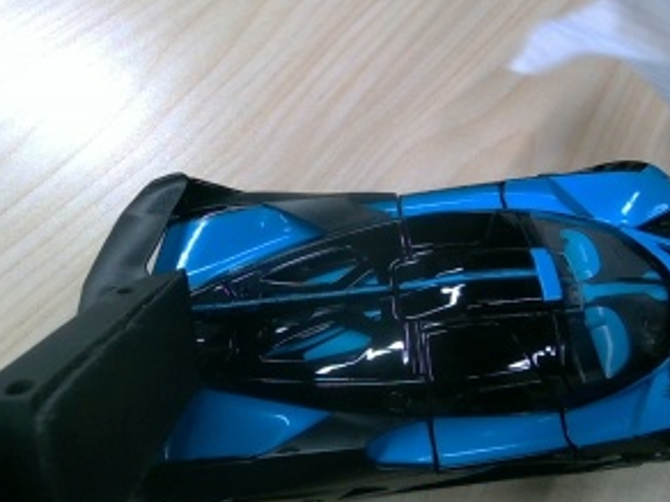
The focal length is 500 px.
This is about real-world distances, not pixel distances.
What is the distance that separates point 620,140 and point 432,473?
12.6 cm

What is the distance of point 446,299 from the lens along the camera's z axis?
8.6cm

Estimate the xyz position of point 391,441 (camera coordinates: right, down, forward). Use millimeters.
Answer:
(9, 31, 80)

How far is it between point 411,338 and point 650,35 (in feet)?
0.269

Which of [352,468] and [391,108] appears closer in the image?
[352,468]

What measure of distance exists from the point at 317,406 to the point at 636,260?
0.064m

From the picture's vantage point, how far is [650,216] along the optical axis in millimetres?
92

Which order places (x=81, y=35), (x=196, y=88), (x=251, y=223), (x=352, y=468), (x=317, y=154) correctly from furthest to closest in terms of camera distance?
1. (x=81, y=35)
2. (x=196, y=88)
3. (x=317, y=154)
4. (x=251, y=223)
5. (x=352, y=468)

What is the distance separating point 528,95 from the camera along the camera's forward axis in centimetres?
16.6

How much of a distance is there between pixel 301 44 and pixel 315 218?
0.114 metres

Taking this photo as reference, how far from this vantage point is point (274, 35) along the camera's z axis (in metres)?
0.192

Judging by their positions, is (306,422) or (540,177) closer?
(306,422)

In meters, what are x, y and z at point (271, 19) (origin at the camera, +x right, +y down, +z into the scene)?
(-0.024, -0.090, 0.197)

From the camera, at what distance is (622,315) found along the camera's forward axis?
0.271 ft

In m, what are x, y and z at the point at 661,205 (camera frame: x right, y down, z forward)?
(0.065, -0.009, 0.093)

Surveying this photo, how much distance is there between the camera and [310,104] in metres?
0.172

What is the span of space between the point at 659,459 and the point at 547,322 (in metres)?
0.043

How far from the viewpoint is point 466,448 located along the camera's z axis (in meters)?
0.087

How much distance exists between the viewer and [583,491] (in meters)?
0.103

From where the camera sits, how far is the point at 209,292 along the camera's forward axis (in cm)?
9.3

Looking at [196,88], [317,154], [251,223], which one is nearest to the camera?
[251,223]

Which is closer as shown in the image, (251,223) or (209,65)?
(251,223)

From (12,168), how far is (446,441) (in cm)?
15.8
